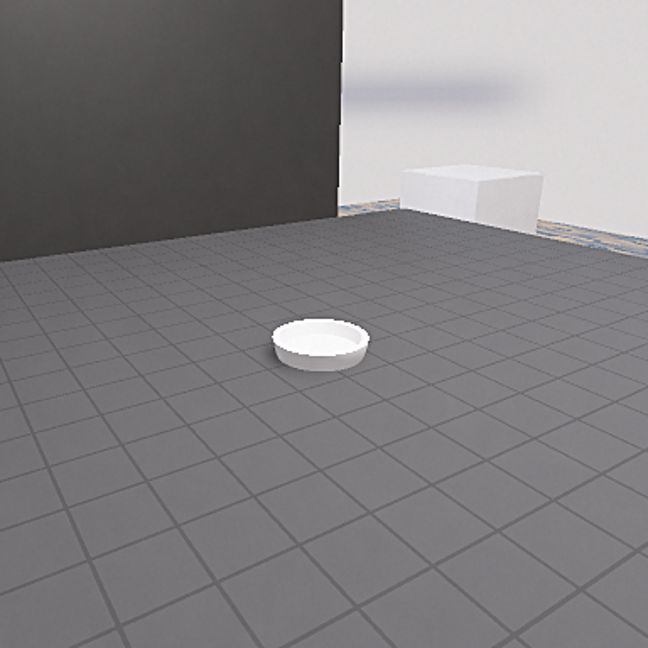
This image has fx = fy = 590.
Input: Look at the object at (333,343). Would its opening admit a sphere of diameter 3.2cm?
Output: yes
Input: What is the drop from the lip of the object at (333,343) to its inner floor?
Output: 0.8cm
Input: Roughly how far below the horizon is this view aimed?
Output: 21°
